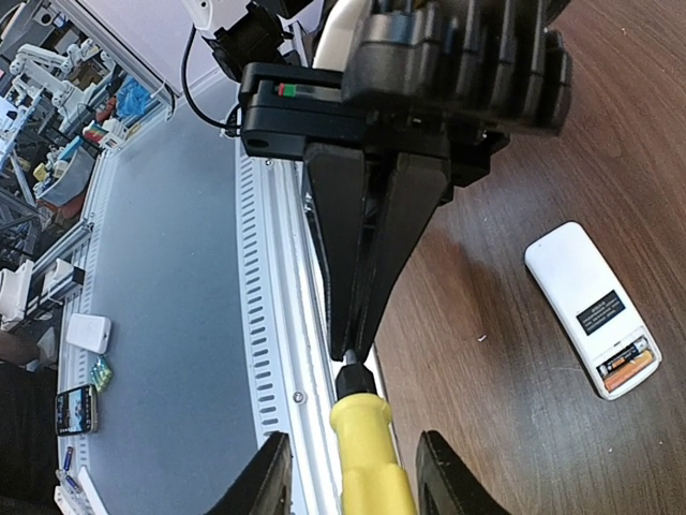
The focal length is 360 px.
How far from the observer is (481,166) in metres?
0.14

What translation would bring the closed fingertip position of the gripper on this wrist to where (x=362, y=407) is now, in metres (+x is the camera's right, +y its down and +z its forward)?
(0.002, -0.012, 0.003)

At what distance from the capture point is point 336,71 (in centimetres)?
11.5

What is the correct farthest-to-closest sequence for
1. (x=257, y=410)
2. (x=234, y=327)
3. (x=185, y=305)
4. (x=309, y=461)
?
(x=185, y=305), (x=234, y=327), (x=257, y=410), (x=309, y=461)

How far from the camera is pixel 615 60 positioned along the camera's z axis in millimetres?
292

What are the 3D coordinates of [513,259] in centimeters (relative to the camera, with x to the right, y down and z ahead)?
(13.4, 0.3, 27.4)

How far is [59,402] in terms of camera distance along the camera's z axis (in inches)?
17.28

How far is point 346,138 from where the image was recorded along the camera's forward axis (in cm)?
11.2

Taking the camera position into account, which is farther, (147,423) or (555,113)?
(147,423)

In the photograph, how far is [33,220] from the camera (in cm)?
225.2

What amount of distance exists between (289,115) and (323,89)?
0.01m

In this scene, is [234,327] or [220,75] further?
[220,75]

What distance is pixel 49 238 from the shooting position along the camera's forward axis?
7.249 ft

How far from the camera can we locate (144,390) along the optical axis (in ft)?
1.24

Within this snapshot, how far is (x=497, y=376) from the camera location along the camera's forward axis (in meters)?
0.24

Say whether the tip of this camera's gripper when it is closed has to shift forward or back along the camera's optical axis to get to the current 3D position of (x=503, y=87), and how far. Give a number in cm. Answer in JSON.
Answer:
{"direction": "back", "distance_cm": 5.1}

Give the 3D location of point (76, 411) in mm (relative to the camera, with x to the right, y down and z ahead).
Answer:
(-409, 234, 406)

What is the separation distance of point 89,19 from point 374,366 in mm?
682

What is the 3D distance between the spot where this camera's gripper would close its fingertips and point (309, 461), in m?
0.22

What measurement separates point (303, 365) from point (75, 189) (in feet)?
5.62

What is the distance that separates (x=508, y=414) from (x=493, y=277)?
108 millimetres

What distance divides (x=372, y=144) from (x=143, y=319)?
0.44m

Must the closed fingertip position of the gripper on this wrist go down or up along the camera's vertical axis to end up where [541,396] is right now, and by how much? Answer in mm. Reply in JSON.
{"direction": "down", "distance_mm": 48}

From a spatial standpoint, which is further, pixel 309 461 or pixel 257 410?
pixel 257 410

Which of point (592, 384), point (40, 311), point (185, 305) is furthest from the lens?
point (40, 311)

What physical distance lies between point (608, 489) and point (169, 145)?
73.1 cm

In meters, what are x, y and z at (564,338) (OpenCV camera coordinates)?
(0.161, 0.062, 0.234)
